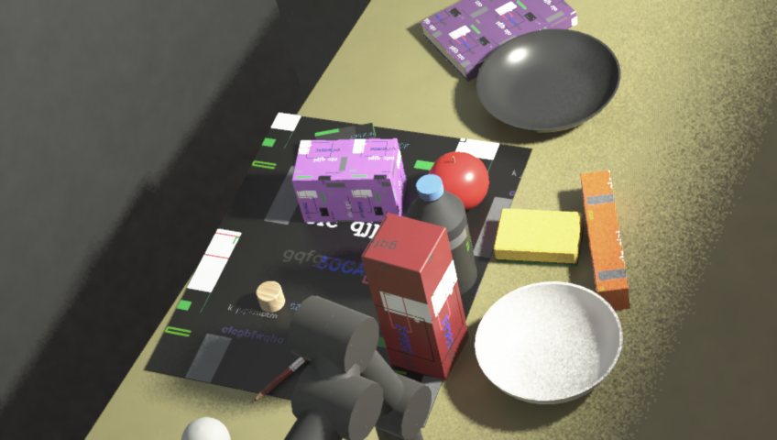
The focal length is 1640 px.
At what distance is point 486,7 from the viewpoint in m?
2.31

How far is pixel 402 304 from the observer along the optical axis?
6.054 ft

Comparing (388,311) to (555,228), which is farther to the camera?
(555,228)

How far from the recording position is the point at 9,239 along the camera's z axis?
2248mm

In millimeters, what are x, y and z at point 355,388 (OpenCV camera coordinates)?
(-31, 156, 1521)

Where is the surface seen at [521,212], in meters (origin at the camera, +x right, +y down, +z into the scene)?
(0.166, -0.010, 2.047)

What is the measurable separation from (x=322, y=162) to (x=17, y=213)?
46.1 centimetres

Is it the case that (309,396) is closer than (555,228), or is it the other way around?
(309,396)

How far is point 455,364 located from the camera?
1946mm

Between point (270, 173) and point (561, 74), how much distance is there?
41.5cm

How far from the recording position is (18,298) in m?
2.30

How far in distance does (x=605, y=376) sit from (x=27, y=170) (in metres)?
0.88

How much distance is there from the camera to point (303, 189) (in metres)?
2.08

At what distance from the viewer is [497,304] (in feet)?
6.35

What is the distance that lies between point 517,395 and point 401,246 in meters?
0.21

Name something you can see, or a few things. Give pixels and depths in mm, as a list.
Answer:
- box [416, 295]: 1818 mm
- bowl [548, 80]: 2227 mm

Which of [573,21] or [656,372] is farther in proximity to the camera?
[573,21]

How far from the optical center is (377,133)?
87.28 inches
